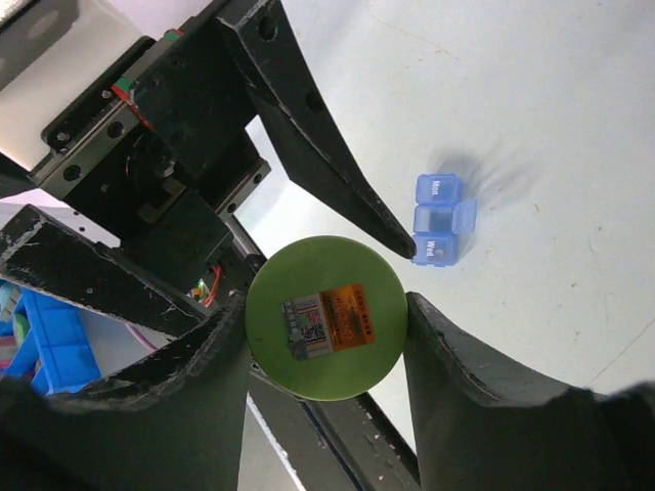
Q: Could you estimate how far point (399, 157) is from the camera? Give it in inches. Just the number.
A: 18.2
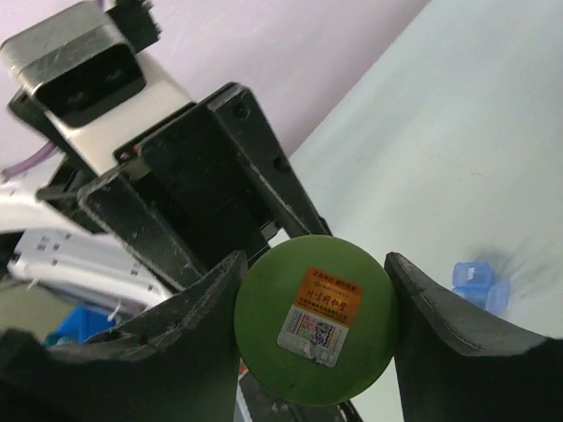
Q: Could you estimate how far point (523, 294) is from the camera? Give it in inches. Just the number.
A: 15.3
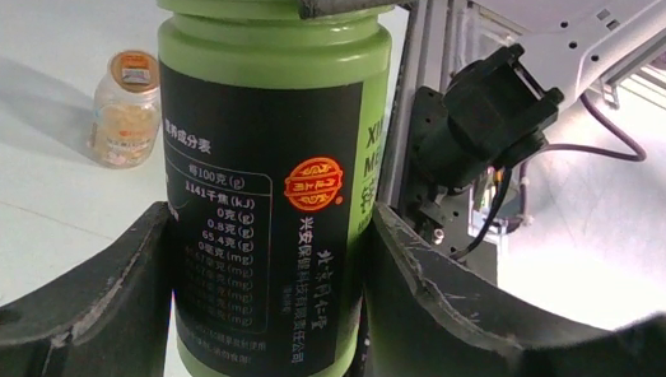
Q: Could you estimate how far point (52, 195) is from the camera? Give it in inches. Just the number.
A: 15.3
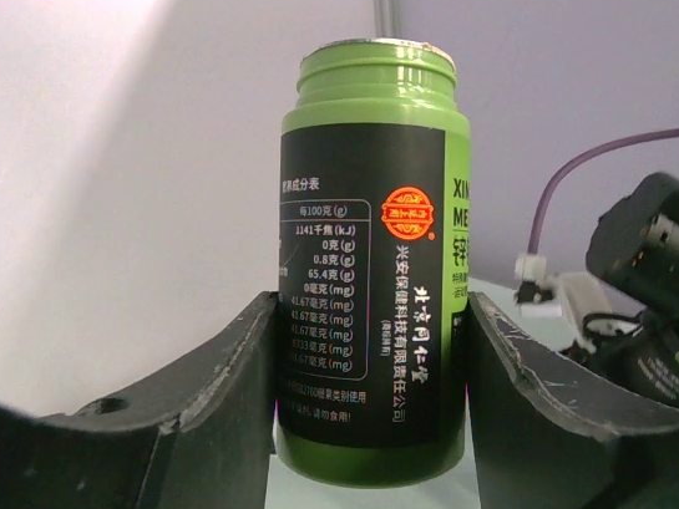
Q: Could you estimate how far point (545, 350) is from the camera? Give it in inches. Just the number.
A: 4.0
